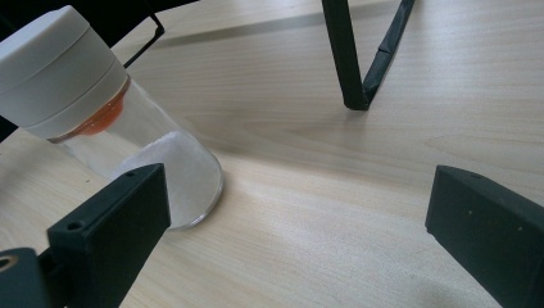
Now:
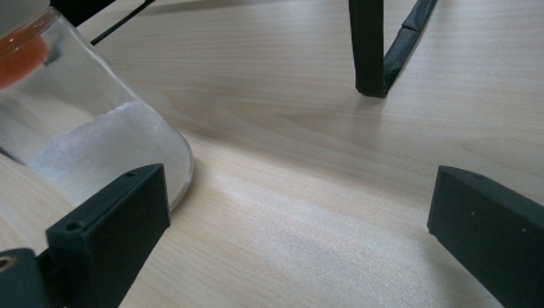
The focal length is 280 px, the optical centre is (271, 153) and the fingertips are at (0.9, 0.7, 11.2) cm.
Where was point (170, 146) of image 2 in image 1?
[206, 163]
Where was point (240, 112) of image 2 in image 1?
[253, 130]
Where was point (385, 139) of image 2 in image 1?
[370, 142]
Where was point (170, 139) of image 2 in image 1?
[205, 157]
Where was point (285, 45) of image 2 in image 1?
[283, 70]
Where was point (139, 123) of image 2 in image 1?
[184, 147]
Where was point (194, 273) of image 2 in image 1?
[234, 255]
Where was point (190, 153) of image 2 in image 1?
[219, 166]
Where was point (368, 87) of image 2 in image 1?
[353, 103]
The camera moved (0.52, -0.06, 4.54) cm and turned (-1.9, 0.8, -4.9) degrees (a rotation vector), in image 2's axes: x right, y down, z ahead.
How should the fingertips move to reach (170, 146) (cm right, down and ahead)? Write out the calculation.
In image 1: (206, 163)
Lens distortion: small
Corrected for the turn = (206, 163) rotated by (1.9, -0.8, 4.9) degrees = (202, 148)
Parallax in x = 202 - 170 = 32 px
Pixels from centre = 202 - 271 = -69 px
Depth = (focal length * move right - pixels from centre * move ahead) / parallax = (280 * 0.52 - (-69) * 4.54) / 32 = (145.6 - (-313.26)) / 32 = 458.86 / 32 = 14.3 cm
Right of the camera = (x - centre x) * depth / focal length = (170 - 271) * 14.3 / 280 = -5.2 cm
Down from the camera = (y - centre y) * depth / focal length = (146 - 153) * 14.3 / 280 = -0.4 cm
Offset = (right, down, depth) - fingertips = (-5.2, -0.4, 14.3) - (0.9, 0.7, 11.2) = (-6.1, -1.1, 3.1) cm
Between the fingers? no
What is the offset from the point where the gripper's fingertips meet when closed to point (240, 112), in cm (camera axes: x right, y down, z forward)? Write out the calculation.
In image 1: (253, 130)
Lens distortion: small, but the shift is too small to rely on once the turn is undone
Estimated depth: about 19.8 cm
Right of the camera = (x - centre x) * depth / focal length = (240 - 271) * 19.8 / 280 = -2.2 cm
Down from the camera = (y - centre y) * depth / focal length = (112 - 153) * 19.8 / 280 = -2.9 cm
Offset = (right, down, depth) - fingertips = (-2.2, -2.9, 19.8) - (0.9, 0.7, 11.2) = (-3.1, -3.6, 8.6) cm
Between the fingers? no
